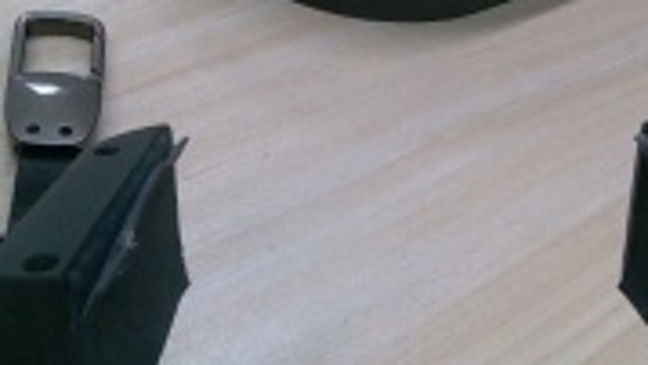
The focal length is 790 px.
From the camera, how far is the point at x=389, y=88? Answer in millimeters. roughly 214mm
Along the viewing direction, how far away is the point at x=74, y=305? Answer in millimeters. roughly 68mm
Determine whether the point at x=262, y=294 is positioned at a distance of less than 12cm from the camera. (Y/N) N
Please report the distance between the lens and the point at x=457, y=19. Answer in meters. roughly 0.235m
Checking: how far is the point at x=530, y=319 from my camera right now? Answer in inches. roughly 7.4in
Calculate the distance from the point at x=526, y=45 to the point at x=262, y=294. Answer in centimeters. roughly 11.9cm
